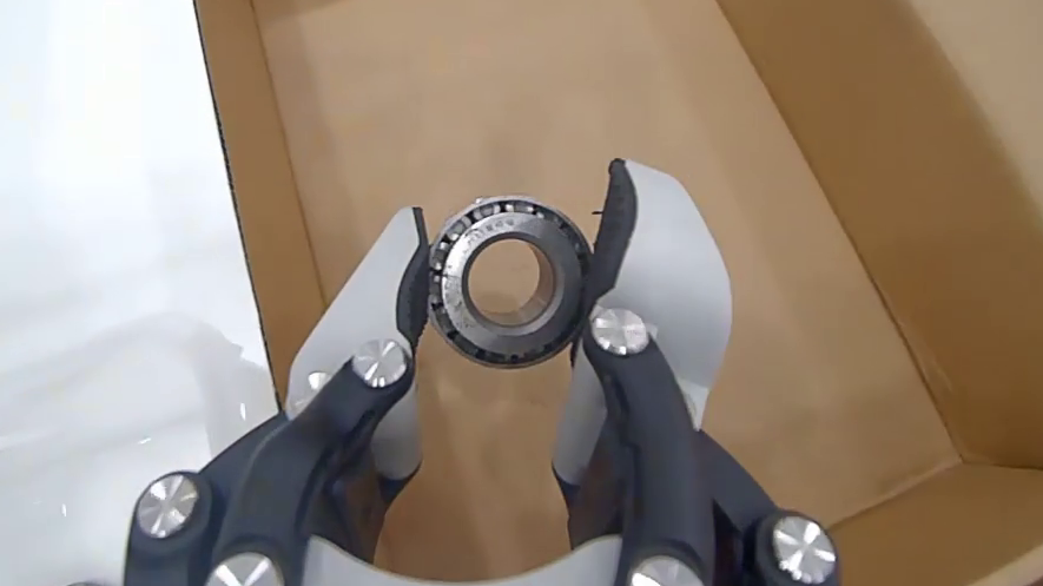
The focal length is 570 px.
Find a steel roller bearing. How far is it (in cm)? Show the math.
Position in the image: (543, 326)
Edges: (507, 366), (513, 198)
Apparent size = √((513 - 507)² + (366 - 198)²) = 168 px
Physical size ≈ 3.5 cm
Depth = focal length · physical size / apparent size = 570 · 3.5 / 168 = 11.9 cm
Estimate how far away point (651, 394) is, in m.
0.08
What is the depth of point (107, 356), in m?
0.22
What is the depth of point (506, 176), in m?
0.23
